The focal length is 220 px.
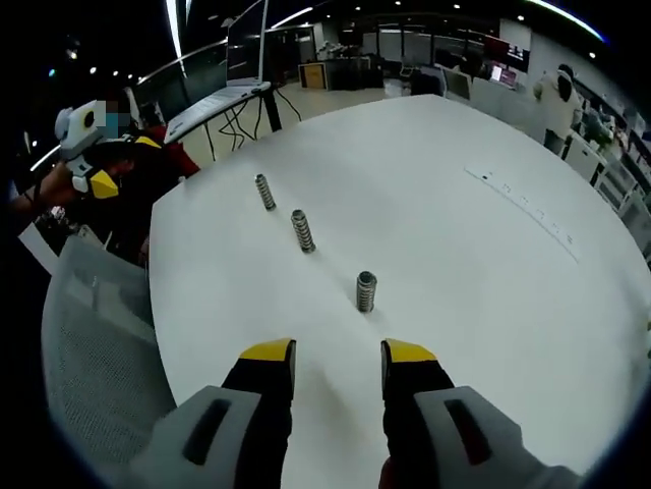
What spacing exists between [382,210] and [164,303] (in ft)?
1.10

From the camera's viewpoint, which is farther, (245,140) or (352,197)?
(245,140)

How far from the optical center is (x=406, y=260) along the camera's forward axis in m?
0.23

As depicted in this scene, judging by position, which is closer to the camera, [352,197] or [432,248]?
[432,248]

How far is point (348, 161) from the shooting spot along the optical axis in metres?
0.37

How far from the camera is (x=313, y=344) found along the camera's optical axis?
18.7cm

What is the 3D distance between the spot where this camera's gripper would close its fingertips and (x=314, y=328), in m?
0.08

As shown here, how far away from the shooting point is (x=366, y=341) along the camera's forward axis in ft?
0.61

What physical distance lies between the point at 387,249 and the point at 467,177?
235 mm

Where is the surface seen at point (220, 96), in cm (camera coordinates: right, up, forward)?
(-30.8, 41.6, 41.2)

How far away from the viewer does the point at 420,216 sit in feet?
0.89

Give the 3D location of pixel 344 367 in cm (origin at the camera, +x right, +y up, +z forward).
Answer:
(0.9, -10.5, 17.2)

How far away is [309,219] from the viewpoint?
11.31 inches

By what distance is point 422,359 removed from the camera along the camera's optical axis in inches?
3.29

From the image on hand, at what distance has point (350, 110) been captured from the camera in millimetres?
576

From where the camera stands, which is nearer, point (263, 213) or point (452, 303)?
point (452, 303)

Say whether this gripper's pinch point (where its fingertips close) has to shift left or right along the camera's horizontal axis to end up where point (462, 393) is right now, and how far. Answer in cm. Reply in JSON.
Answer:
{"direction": "right", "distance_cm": 4.1}

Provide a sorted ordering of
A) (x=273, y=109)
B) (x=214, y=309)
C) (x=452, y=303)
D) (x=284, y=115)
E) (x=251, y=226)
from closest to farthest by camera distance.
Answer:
1. (x=452, y=303)
2. (x=214, y=309)
3. (x=251, y=226)
4. (x=273, y=109)
5. (x=284, y=115)

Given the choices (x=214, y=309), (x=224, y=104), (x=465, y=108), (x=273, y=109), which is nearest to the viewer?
(x=214, y=309)

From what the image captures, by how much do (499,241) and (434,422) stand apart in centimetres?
28.2

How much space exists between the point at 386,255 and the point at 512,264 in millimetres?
176

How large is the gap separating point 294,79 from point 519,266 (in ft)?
22.01

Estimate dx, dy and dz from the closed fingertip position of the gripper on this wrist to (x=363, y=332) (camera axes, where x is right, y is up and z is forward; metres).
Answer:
(0.024, -0.016, 0.065)

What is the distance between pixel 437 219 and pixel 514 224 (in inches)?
5.58

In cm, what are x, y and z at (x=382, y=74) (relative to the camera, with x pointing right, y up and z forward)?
(113.5, 405.2, 368.3)

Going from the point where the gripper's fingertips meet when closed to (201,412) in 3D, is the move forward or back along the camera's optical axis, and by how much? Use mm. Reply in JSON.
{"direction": "back", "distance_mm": 83}

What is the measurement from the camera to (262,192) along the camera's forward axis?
280mm
